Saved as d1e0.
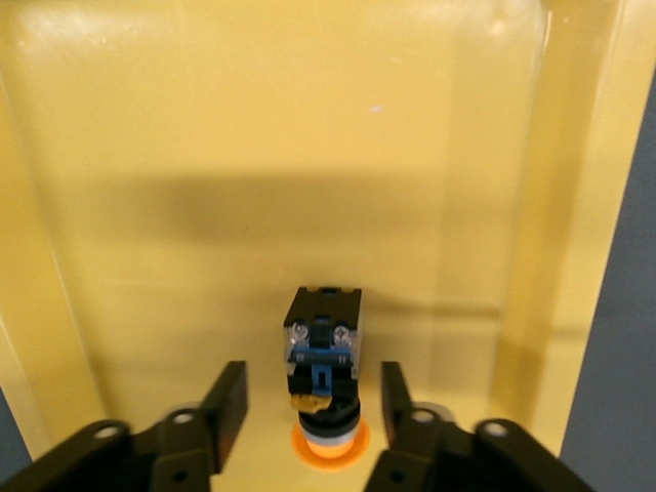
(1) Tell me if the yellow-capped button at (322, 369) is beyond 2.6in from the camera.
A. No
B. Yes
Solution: B
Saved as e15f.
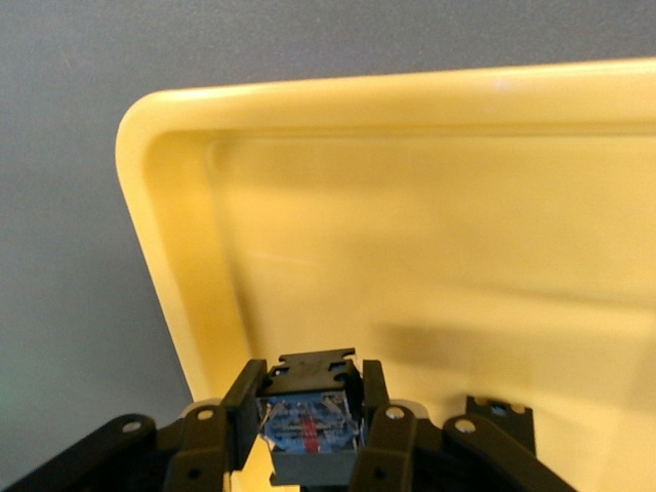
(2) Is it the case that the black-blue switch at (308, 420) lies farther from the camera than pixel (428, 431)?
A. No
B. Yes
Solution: B
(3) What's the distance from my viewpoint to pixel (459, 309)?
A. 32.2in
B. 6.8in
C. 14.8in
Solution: B
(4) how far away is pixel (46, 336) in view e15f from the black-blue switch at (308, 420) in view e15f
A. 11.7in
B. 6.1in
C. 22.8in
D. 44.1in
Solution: A
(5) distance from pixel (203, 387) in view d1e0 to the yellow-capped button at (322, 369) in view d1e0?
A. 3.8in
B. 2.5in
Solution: A
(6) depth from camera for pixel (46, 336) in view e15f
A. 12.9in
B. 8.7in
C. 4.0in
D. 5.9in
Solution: A
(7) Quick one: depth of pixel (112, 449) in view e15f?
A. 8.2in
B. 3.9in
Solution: B
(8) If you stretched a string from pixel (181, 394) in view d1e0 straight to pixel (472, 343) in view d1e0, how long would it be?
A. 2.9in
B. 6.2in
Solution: B
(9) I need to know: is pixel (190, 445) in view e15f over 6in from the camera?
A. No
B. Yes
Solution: A
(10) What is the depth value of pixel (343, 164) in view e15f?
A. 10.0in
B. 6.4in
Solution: B
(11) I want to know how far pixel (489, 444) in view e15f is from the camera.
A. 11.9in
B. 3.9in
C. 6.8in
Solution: B
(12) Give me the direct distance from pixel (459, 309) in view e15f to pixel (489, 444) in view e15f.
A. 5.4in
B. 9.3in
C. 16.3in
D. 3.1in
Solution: D
